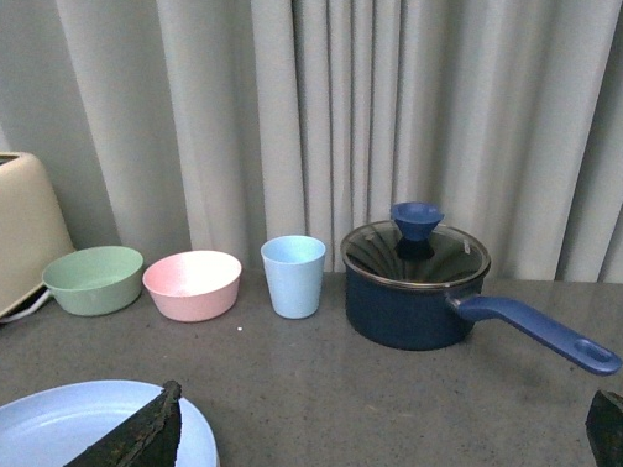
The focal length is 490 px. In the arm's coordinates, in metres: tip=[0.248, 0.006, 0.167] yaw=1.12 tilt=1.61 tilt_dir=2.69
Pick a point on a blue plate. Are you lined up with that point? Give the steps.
Blue plate: at (8, 450)
Going straight down, the gripper lands: below the picture
Offset right in the picture ≈ -0.289 m
Offset up in the picture ≈ 0.217 m
Picture right, in the arm's axes = (cos(yaw), sin(yaw)) = (cos(1.12), sin(1.12)) = (0.436, 0.900)
Picture up, in the arm's axes = (-sin(yaw), cos(yaw)) = (-0.900, 0.436)
Move = offset right * picture right + offset up * picture up = -0.289 * (0.436, 0.900) + 0.217 * (-0.900, 0.436) = (-0.321, -0.165) m
New position = tip + move = (0.248, 0.006) + (-0.321, -0.165) = (-0.073, -0.159) m
Length of the move = sqrt((-0.321)^2 + (-0.165)^2) = 0.361 m
Lined up (within 0.02 m)? 0.361 >= 0.02, so no
